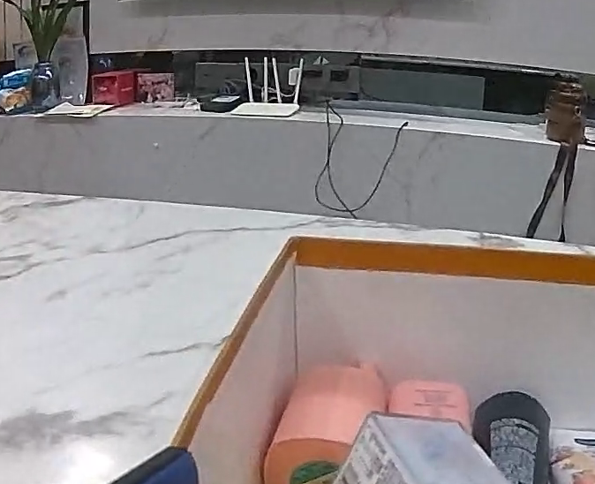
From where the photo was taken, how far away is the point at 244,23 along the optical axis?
7.124ft

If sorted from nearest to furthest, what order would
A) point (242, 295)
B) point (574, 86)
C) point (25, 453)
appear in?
point (25, 453) → point (242, 295) → point (574, 86)

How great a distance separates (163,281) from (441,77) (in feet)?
5.484

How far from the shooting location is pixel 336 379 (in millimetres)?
344

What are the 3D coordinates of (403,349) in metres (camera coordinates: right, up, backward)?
(0.059, -0.060, -0.365)

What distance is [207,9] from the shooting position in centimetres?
219.5

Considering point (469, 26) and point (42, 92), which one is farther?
point (42, 92)

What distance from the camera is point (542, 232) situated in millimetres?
1820

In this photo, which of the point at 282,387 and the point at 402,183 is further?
the point at 402,183

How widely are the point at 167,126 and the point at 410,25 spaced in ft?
2.735

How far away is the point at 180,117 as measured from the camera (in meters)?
2.083

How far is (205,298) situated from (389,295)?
25.1 centimetres

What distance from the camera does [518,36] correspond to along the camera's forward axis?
189.9 centimetres

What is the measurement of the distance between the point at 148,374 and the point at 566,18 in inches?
71.87

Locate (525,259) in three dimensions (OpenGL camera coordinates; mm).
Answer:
(120, -8, -336)

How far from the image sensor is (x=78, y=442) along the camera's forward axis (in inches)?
14.93

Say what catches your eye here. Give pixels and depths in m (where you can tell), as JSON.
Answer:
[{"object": "clear plastic cube case", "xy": [418, 481]}, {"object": "black cylindrical can", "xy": [515, 455]}, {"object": "pink rounded bottle", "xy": [321, 433], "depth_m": 0.297}]

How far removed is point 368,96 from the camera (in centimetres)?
214.7
